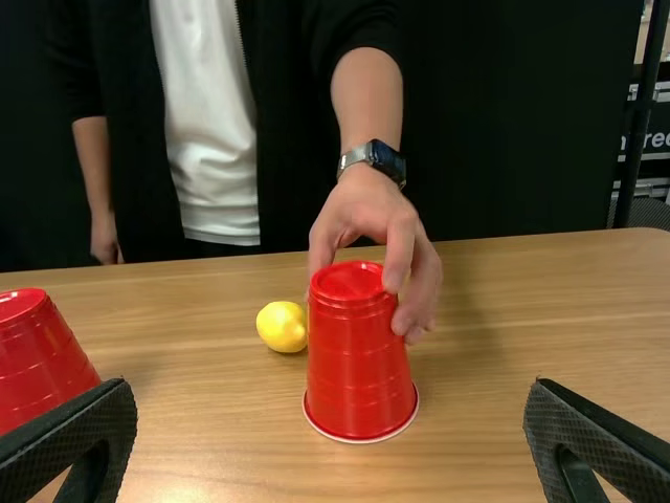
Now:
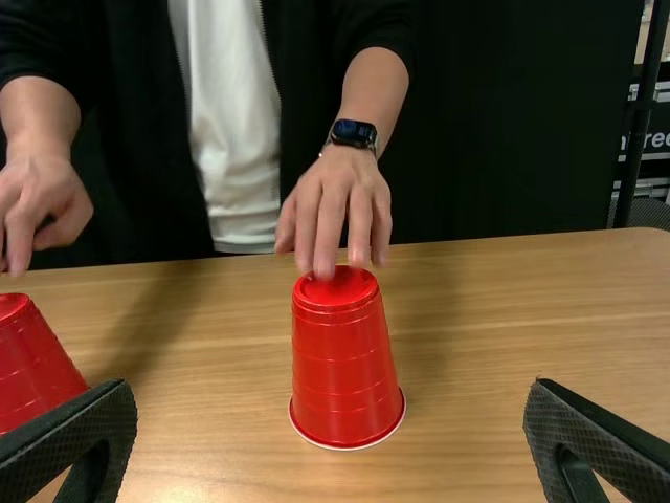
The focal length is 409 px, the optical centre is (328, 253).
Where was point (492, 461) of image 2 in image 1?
[494, 461]
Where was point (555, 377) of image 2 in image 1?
[555, 377]
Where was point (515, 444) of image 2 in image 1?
[516, 444]
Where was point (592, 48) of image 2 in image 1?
[592, 48]
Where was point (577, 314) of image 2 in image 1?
[578, 314]
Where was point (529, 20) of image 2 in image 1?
[529, 20]
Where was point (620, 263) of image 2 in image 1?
[620, 263]
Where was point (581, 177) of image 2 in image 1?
[581, 177]
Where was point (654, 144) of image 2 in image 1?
[654, 144]
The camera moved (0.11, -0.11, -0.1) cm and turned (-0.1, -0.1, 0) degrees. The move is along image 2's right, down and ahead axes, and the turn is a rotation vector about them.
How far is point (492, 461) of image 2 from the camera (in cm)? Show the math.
Match in image 1: (494, 461)
Lens distortion: small
Corrected for the turn = (494, 461) rotated by (0.1, 0.1, 0) degrees = (495, 460)
Parallax in x = 495 − 492 = 3 px, too small to triangulate
Estimated depth ≈ 27.8 cm
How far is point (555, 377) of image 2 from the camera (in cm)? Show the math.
Match in image 1: (555, 377)
Lens distortion: small
Corrected for the turn = (555, 377) rotated by (0.1, 0.1, 0) degrees = (556, 376)
Parallax in x = 556 − 555 = 1 px, too small to triangulate
Estimated depth ≈ 34.4 cm
